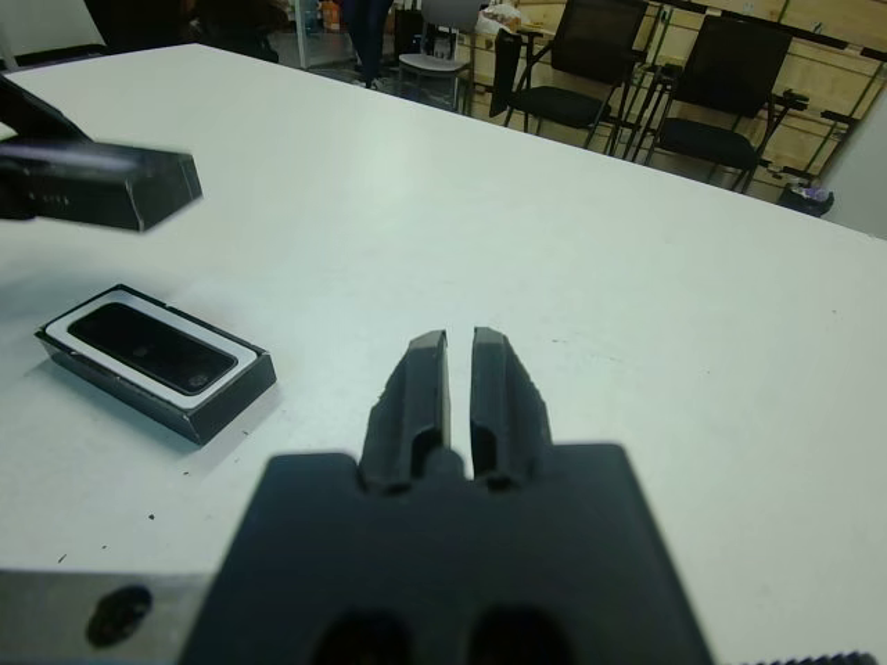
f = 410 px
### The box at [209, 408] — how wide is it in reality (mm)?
Around 53 millimetres across.

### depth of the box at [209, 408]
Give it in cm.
Estimated at 19 centimetres.

